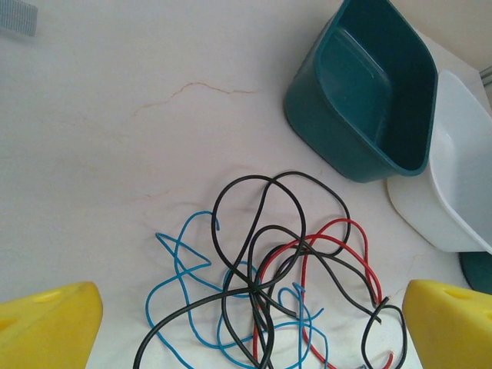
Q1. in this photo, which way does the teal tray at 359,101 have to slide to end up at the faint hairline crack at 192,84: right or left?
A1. left

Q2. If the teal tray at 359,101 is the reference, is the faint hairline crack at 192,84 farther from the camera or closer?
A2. closer

